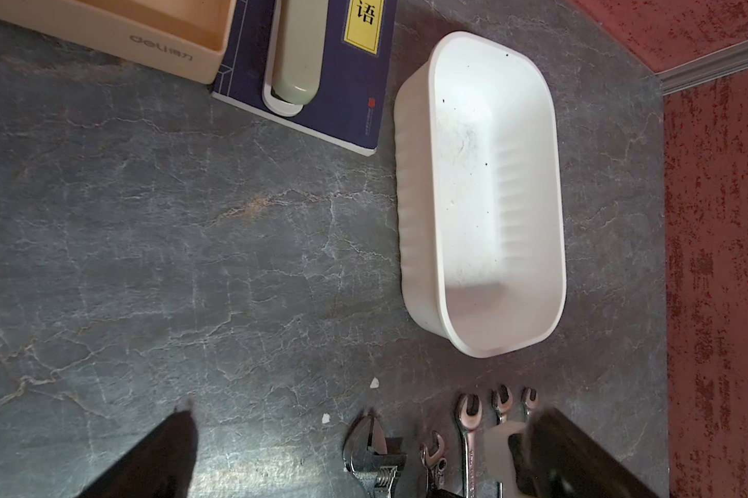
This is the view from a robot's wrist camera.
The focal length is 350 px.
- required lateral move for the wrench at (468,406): Right
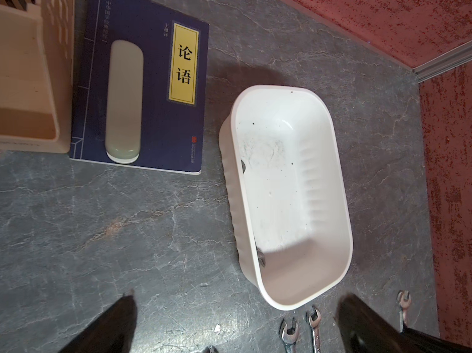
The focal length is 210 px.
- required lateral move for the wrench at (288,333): Right
